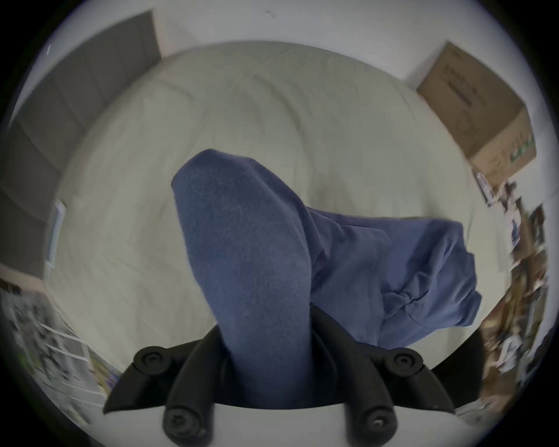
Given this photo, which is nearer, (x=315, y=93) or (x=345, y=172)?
(x=345, y=172)

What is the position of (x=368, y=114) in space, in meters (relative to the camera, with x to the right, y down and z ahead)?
(0.203, -0.251, 0.289)

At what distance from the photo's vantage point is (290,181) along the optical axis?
0.707ft

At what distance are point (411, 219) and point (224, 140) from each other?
1.077ft

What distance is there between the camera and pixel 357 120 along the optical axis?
27.5 centimetres

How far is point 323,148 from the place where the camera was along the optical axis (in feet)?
0.78

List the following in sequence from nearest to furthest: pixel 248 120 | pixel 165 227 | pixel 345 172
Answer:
pixel 165 227, pixel 345 172, pixel 248 120

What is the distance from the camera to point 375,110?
30.3 centimetres

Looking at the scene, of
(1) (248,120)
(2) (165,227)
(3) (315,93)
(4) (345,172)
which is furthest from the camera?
(3) (315,93)

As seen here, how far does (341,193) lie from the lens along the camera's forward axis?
214 millimetres

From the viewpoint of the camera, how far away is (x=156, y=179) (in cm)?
21.3

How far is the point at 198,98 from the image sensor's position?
285 millimetres

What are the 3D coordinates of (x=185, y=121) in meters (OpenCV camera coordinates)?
(-0.190, -0.208, 0.256)

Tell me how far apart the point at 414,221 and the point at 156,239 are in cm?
38.5

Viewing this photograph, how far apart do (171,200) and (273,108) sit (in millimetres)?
246

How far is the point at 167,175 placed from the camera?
215 mm

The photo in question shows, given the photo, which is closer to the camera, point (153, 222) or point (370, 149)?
point (153, 222)

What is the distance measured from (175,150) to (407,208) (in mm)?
398

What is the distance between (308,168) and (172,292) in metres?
0.25

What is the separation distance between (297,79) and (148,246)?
0.49 metres

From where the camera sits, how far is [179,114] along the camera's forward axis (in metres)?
0.27

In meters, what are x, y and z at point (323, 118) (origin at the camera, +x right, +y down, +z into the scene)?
(0.083, -0.201, 0.266)

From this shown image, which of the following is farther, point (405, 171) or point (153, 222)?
point (405, 171)
